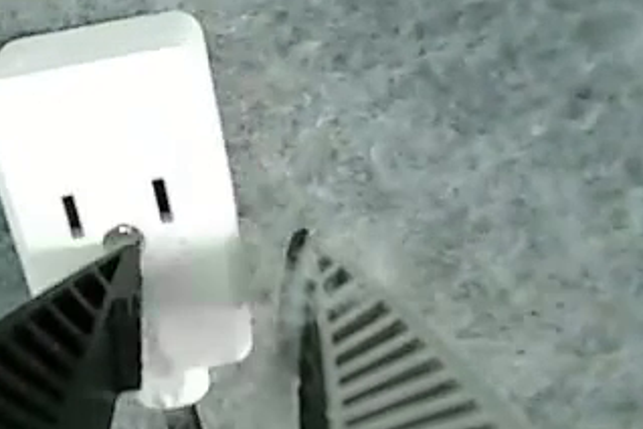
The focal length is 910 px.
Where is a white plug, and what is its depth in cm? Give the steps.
Pixel: (100, 130)
Endpoints: (12, 238), (232, 196)
Size in the image = sqrt((232 - 12)^2 + (238 - 196)^2) = 224 px
Physical size: about 3.1 cm
Depth = focal length * physical size / size in the image = 910 * 3.1 / 224 = 12.6 cm
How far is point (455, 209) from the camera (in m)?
0.14
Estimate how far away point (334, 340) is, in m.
0.10
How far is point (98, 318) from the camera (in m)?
0.11
